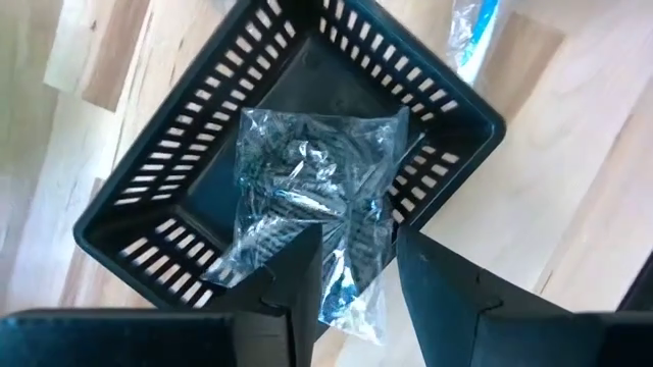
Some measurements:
> As seen by the hand camera, should the hand move up or down to line up on the black basket near x=311, y=56?
Up from the camera's view.
> Would you say the black basket near x=311, y=56 is left or right of the gripper?
Left, judging by the image.
> How far ahead, along the approach direction, is the black basket near x=311, y=56 from the gripper fingers in metres?
I'd say 0.090 m.
